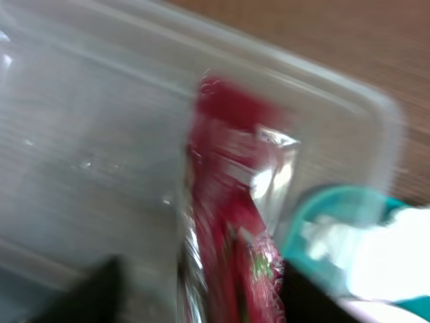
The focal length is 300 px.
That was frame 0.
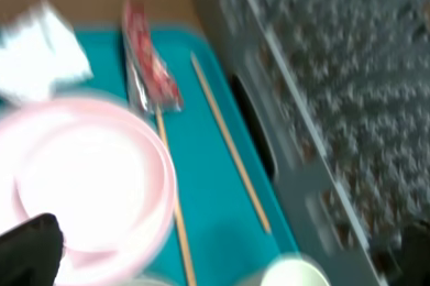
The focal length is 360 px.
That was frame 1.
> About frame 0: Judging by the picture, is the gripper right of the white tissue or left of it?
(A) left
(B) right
(A) left
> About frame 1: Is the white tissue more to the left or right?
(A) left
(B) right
(A) left
